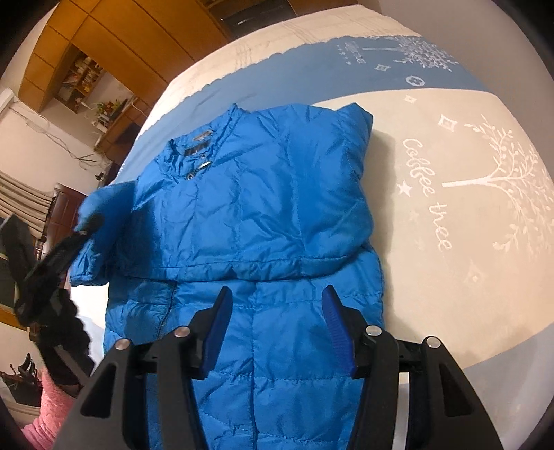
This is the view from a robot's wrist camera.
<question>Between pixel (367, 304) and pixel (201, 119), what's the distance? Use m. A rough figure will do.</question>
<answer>0.46 meters</answer>
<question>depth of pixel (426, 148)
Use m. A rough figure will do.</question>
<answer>0.18 meters</answer>
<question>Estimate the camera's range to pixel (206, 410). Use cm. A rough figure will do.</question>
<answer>16 centimeters</answer>
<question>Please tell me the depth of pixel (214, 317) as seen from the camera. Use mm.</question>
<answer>87 millimeters</answer>
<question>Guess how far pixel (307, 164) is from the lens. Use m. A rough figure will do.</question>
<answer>0.20 meters</answer>
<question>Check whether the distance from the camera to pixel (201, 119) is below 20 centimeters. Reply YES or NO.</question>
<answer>NO</answer>
